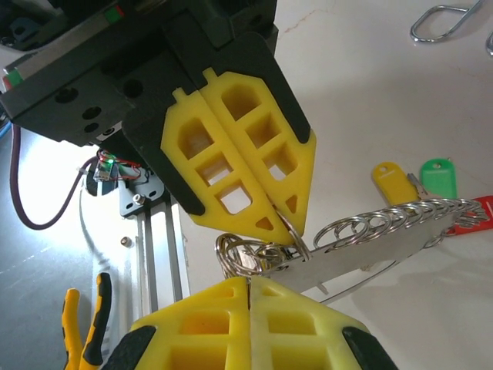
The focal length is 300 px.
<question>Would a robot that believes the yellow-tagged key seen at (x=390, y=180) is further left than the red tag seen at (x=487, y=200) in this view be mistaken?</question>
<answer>no</answer>
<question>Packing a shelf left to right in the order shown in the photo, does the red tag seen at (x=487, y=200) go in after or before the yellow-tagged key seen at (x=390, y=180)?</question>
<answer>after</answer>
